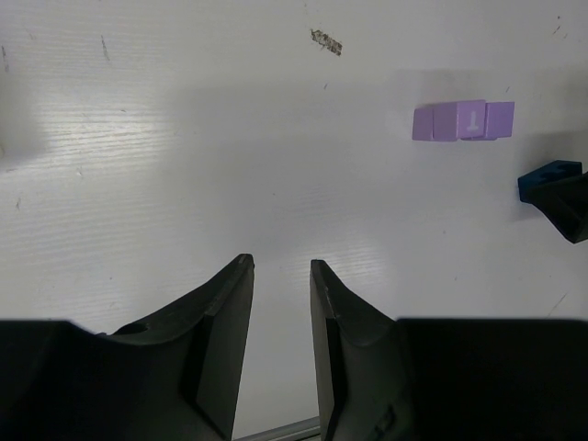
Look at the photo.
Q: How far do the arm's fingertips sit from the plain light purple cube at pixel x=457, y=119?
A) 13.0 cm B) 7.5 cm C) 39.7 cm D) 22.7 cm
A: D) 22.7 cm
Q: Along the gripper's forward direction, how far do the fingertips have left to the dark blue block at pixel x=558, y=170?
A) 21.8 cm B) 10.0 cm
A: A) 21.8 cm
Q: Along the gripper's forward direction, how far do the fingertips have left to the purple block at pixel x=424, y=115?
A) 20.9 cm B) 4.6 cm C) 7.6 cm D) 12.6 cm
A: A) 20.9 cm
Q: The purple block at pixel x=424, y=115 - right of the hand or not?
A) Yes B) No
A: A) Yes
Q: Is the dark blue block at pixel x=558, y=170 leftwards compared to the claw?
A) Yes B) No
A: B) No
